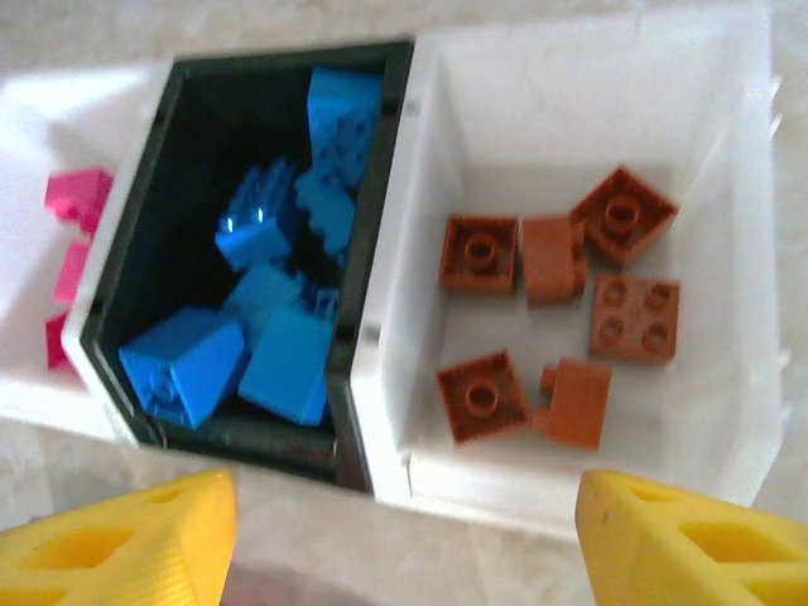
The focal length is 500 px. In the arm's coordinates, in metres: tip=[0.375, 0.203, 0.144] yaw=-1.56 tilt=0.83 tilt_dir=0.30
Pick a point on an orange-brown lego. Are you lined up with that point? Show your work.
Orange-brown lego: pixel (624, 215)
Spot straight below the gripper: (482, 487)
Gap right in the picture ≈ 0.064 m
Gap up in the picture ≈ 0.109 m
Picture right, in the arm's axes = (cos(yaw), sin(yaw)) = (cos(-1.56), sin(-1.56)) = (0.011, -1.000)
Picture up, in the arm's axes = (-sin(yaw), cos(yaw)) = (1.000, 0.011)
Move = gap right * picture right + gap up * picture up = 0.064 * (0.011, -1.000) + 0.109 * (1.000, 0.011) = (0.110, -0.063) m
Goal = tip + move = (0.375, 0.203) + (0.110, -0.063) = (0.485, 0.140) m
Distance to move = sqrt(0.110^2 + (-0.063)^2) = 0.127 m
Lined up (within 0.02 m)? 0.127 >= 0.02, so no
